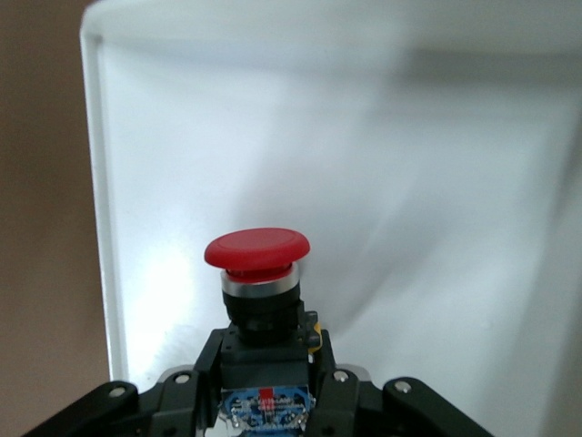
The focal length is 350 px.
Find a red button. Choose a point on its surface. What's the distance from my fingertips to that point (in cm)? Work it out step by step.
Where the fingertips would meet: at (270, 348), depth ~ 16.4 cm
Red button: at (259, 254), depth ~ 13.2 cm
Forward = object depth - fingertip depth = 13.2 - 16.4 = -3.2 cm
Right of the fingertips ~ -0.2 cm
Down from the fingertips ~ -4.7 cm
Distance = sqrt(forward**2 + right**2 + down**2) = sqrt((-3.2)**2 + (-0.2)**2 + (-4.7)**2) = 5.7 cm
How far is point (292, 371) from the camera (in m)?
0.132
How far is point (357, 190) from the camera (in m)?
0.185
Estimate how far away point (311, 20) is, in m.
0.167
